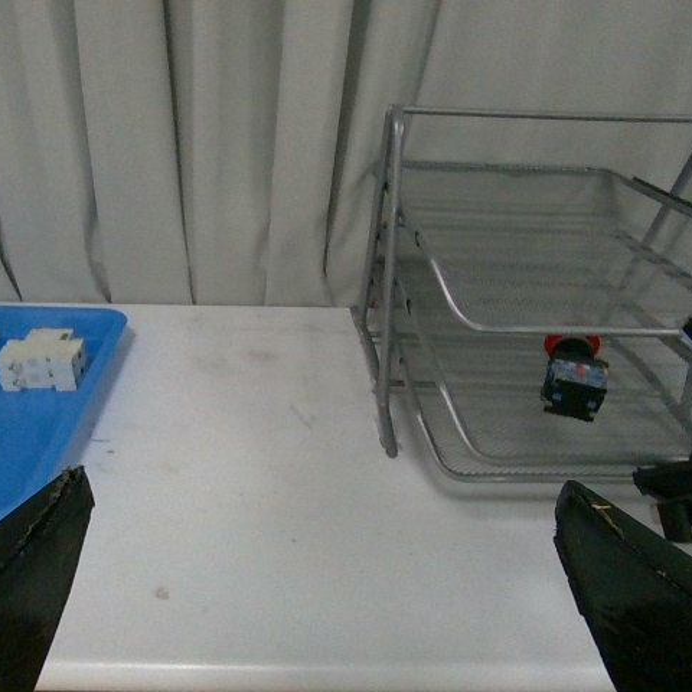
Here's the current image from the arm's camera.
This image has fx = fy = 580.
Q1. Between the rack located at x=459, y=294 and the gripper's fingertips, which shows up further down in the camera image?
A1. In the camera image, the gripper's fingertips appear further down.

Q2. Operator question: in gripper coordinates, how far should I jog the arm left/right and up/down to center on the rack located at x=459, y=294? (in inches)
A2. The sideways and vertical offset from the gripper's axis to the rack located at x=459, y=294 is 4.9 inches to the right and 3.5 inches down.

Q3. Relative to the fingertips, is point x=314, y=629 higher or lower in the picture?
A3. Point x=314, y=629 is lower in the picture.

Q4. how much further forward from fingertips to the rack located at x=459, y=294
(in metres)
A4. 0.276 metres along the approach axis.

